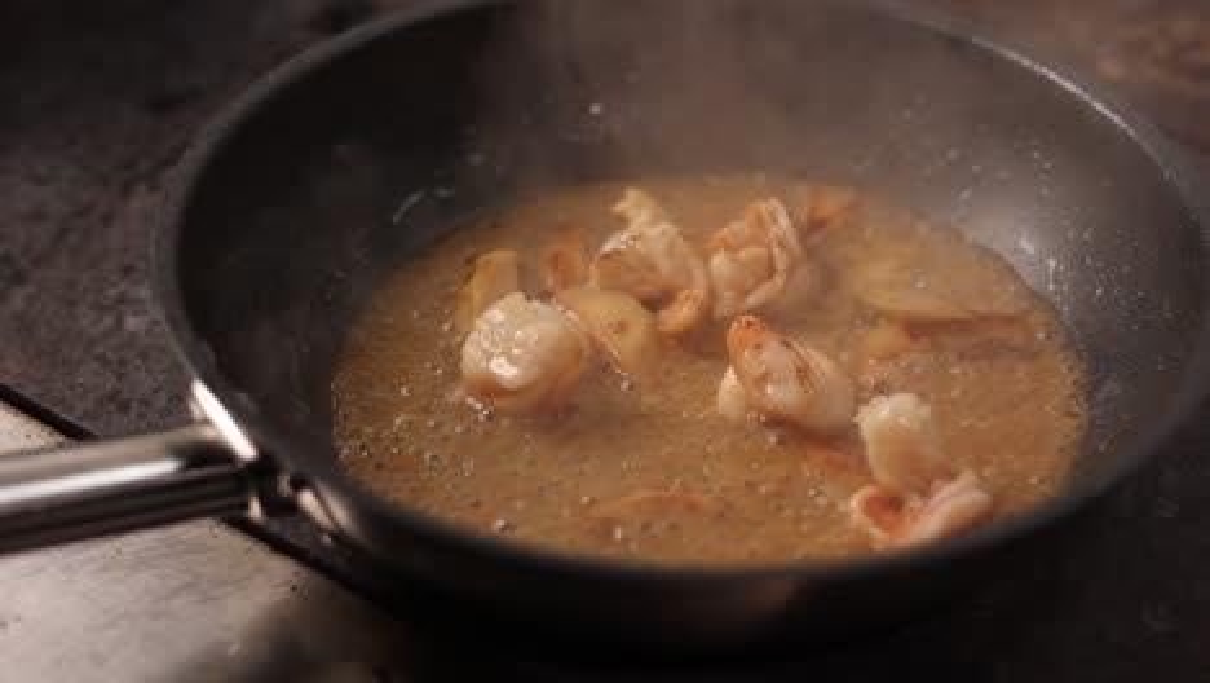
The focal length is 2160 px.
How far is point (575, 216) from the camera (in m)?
0.714
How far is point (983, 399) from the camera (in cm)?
63.0
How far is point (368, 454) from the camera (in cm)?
61.1
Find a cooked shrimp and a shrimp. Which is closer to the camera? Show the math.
Cooked shrimp: at (655, 265), depth ≈ 64.9 cm
Shrimp: at (911, 477), depth ≈ 58.2 cm
Compare the depths: 58.2 < 64.9
Answer: shrimp
